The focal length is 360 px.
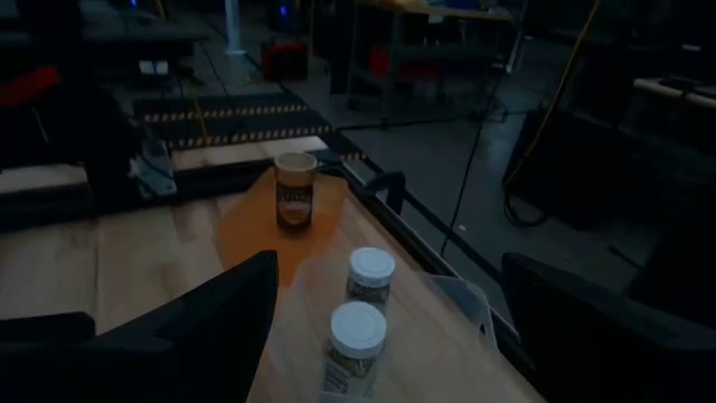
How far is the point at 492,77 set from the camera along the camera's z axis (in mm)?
3605

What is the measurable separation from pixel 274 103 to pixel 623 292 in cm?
296.5

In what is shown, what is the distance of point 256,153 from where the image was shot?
0.72 m

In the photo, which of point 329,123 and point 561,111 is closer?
point 561,111

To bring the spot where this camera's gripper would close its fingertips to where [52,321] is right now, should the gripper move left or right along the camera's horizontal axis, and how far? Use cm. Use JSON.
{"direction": "left", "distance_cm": 15.9}

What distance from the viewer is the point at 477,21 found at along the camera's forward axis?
3.24 m

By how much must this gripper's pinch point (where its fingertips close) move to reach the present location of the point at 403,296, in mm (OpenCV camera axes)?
(44, 100, 358)

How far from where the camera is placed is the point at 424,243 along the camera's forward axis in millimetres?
538

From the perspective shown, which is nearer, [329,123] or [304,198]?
[304,198]

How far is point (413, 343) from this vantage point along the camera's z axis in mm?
410

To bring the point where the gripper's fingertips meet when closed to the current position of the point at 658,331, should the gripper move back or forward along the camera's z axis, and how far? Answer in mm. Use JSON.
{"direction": "back", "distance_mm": 49}

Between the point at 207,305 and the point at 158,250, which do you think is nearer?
the point at 207,305

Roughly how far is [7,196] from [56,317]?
1.578 ft

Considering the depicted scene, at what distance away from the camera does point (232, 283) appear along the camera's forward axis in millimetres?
83

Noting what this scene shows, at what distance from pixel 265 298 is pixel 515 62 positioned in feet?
13.24

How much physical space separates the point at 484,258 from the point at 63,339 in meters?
1.89

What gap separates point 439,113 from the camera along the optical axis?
359.4 cm

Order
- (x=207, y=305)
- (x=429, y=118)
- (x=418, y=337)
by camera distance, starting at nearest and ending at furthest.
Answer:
(x=207, y=305) → (x=418, y=337) → (x=429, y=118)

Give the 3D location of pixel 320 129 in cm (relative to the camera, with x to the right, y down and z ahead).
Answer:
(-33.3, -61.4, 300.0)

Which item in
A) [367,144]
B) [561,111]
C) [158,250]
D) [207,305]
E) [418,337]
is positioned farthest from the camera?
[367,144]

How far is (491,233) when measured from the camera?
6.798 ft

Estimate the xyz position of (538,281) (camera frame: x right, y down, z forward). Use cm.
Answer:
(4.3, 1.9, 8.8)

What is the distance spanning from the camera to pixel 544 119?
2108 mm

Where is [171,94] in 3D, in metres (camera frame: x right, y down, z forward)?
(-1.706, -0.985, 3.260)

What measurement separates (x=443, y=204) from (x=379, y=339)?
2.04 m

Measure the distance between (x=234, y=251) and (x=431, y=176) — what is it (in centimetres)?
222.0

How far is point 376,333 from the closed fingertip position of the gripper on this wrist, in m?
0.19
